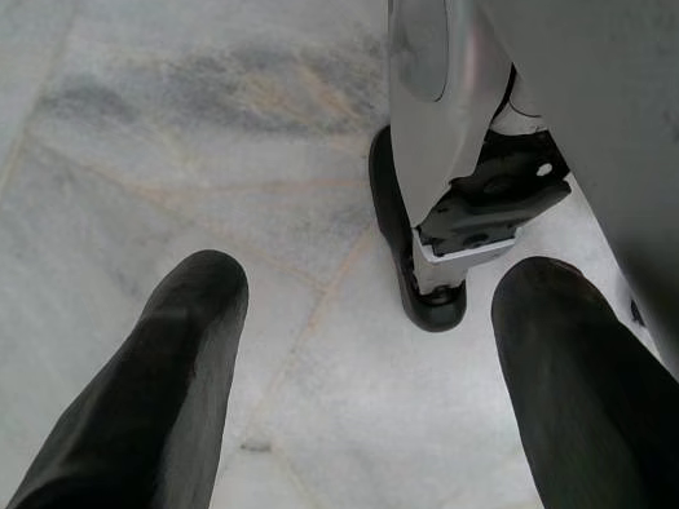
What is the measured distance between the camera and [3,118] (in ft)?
1.601

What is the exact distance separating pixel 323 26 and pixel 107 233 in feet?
0.925

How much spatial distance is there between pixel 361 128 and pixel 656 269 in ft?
1.419

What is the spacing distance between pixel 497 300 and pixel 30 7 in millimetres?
527

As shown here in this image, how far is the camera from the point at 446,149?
8.37 inches

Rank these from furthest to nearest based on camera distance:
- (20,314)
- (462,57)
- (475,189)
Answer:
(20,314) → (475,189) → (462,57)

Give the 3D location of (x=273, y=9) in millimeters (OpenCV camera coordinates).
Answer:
(-59, -219, 477)

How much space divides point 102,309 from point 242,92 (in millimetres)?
254

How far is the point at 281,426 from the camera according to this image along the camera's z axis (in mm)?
541

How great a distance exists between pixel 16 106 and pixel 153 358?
0.525 m

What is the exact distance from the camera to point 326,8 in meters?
0.477

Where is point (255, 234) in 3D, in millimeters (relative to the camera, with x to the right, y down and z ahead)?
(-81, -19, 511)

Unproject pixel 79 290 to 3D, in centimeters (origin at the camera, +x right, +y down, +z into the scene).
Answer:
(-25.8, 3.6, 51.8)

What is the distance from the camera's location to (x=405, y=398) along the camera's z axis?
0.540 metres

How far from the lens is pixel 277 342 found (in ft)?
1.731

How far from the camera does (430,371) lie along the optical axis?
536 mm

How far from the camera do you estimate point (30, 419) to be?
0.540 m

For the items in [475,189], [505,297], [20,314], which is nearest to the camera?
[505,297]

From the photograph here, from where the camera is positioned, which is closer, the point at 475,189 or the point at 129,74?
the point at 475,189

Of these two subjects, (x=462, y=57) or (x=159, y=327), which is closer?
(x=159, y=327)

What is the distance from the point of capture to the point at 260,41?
48.2 centimetres

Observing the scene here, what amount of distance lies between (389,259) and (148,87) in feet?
0.911

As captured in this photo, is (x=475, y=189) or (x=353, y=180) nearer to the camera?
(x=475, y=189)
